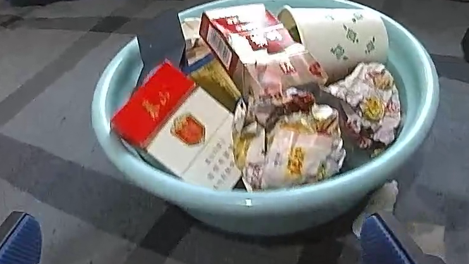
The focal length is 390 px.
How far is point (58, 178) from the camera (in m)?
0.35
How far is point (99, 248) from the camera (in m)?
0.28
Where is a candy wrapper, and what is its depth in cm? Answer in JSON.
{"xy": [286, 138], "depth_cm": 21.3}
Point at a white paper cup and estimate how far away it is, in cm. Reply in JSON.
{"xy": [342, 38], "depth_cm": 28.1}
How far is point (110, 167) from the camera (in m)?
0.35
